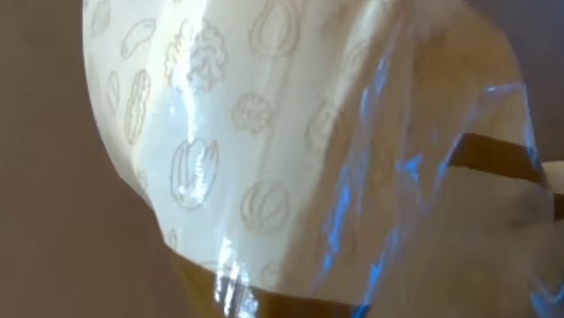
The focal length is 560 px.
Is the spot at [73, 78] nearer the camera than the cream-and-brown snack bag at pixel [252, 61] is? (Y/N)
N

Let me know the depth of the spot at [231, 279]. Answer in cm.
approximately 6.9 cm

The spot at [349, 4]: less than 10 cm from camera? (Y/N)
Y

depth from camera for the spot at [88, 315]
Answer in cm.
approximately 45.1 cm

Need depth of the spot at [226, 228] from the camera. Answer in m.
approximately 0.070 m

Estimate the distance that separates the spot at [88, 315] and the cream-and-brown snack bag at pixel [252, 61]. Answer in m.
approximately 0.434 m

